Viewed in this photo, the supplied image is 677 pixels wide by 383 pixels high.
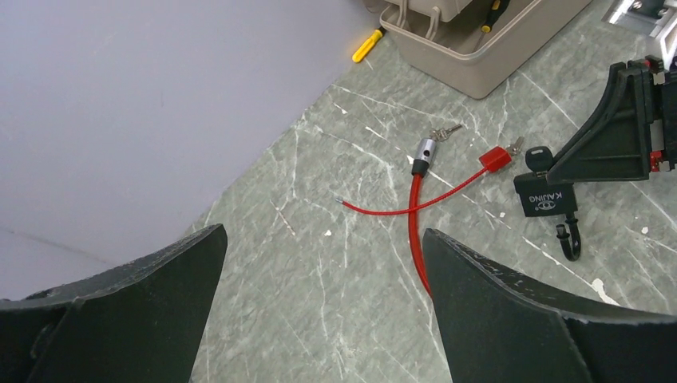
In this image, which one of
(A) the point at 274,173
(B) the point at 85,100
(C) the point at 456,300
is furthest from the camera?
(A) the point at 274,173

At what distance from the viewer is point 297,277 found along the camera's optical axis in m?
0.550

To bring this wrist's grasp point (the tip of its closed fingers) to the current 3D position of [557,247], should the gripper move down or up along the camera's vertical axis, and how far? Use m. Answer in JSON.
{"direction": "down", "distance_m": 0.046}

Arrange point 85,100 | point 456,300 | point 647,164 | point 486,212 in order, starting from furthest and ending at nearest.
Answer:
point 85,100 → point 486,212 → point 647,164 → point 456,300

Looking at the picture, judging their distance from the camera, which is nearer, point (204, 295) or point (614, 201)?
point (204, 295)

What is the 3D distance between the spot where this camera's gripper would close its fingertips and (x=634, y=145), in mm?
329

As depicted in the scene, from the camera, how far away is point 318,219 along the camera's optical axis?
0.585m

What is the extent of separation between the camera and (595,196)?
40.8cm

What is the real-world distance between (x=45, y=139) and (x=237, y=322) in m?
0.407

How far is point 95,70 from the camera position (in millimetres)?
503

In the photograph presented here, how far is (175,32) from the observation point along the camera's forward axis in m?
0.532

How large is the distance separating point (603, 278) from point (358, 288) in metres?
0.290

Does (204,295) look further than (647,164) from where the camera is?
No

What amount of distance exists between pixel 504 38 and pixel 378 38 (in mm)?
322

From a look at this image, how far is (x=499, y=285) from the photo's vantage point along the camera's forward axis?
3.34 inches

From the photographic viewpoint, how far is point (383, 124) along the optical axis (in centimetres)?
61.4

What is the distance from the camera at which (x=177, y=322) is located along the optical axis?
10.6 centimetres

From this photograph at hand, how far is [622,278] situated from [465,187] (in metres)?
0.201

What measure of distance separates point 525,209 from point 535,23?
271 millimetres

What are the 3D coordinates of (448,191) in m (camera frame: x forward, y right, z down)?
(0.500, 0.160, -0.004)

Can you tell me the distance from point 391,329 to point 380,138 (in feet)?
1.033

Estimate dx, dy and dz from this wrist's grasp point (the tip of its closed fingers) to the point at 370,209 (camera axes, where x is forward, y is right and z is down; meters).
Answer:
(0.397, 0.057, 0.007)

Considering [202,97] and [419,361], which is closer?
[419,361]

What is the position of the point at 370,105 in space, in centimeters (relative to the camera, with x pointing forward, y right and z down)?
(65.1, 6.1, -16.6)

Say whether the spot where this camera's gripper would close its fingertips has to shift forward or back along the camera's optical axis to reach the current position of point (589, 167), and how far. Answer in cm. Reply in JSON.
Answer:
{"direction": "forward", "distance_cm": 19.2}

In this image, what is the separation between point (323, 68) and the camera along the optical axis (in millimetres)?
708

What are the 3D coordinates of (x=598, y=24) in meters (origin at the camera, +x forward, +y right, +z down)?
(0.510, 0.390, -0.254)
